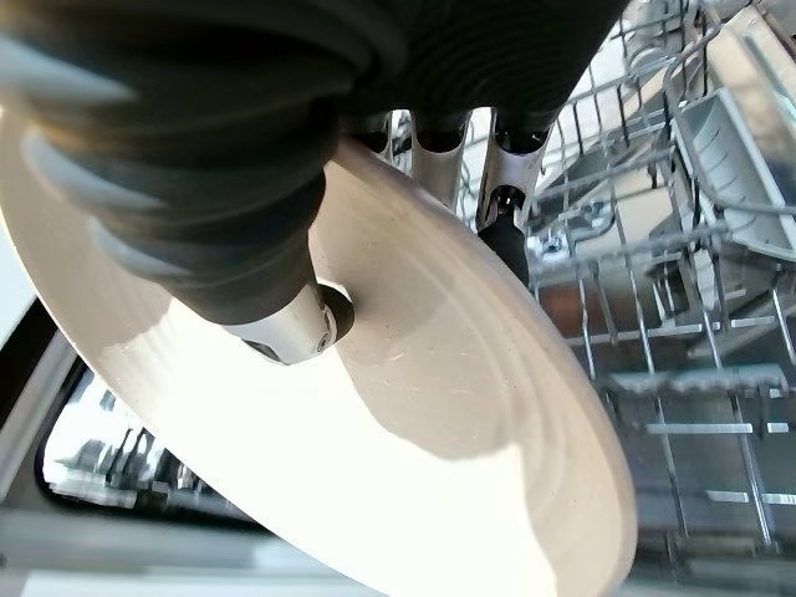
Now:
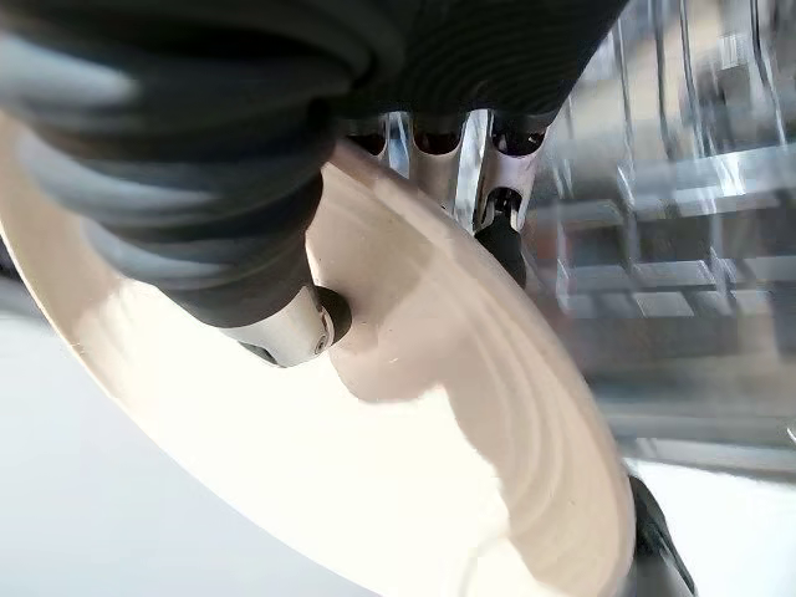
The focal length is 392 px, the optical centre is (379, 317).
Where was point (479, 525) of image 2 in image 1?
out of view
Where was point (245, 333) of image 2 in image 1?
on the gripper
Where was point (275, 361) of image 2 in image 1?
on the gripper
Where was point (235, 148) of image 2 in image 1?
on the gripper
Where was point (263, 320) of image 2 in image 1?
on the gripper
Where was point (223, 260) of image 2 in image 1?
on the gripper
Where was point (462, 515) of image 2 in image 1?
out of view
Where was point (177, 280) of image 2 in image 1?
on the gripper
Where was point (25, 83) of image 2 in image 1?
on the gripper
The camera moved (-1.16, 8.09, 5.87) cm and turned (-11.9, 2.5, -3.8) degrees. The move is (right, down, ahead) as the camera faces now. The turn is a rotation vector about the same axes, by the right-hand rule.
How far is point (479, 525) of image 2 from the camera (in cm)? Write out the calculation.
Match in image 1: out of view, so can't triangulate
Estimated depth ≈ 15.8 cm
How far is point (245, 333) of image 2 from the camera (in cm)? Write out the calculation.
Match in image 1: it moves with the camera, so can't triangulate
Estimated depth ≈ 8.7 cm
